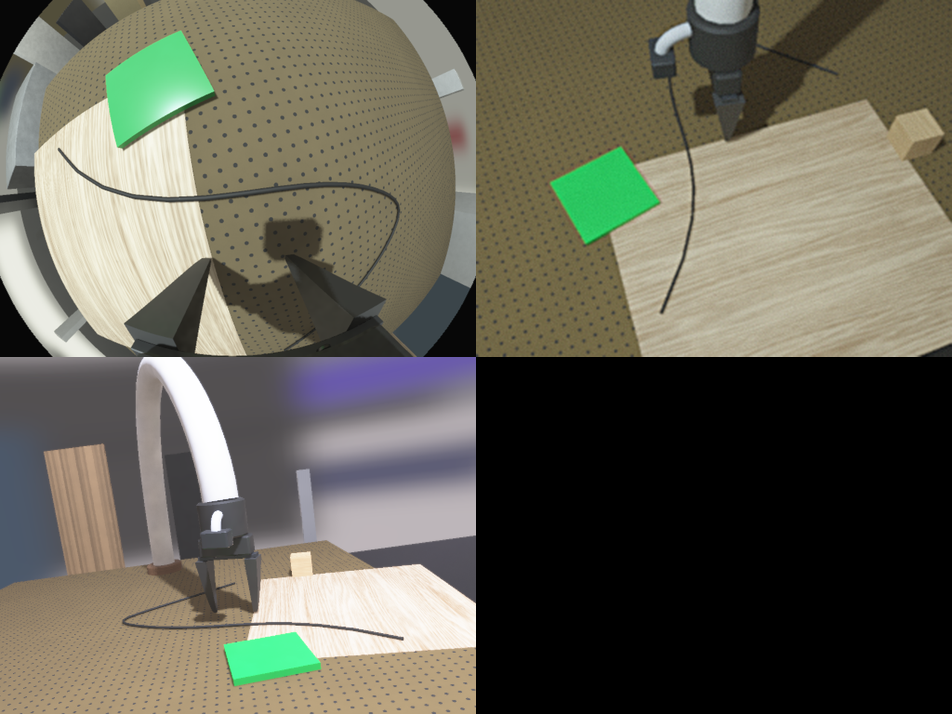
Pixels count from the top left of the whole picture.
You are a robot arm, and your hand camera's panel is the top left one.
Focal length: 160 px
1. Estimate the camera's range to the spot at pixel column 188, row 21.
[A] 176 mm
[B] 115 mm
B
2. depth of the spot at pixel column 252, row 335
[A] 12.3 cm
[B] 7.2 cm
A
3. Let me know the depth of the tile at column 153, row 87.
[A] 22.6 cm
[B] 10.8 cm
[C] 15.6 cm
B
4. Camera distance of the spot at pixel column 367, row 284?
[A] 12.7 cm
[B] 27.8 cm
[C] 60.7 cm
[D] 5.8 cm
A
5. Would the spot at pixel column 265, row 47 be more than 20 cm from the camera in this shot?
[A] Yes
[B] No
B
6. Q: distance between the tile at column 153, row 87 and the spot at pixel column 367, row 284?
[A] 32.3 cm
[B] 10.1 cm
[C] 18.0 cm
A
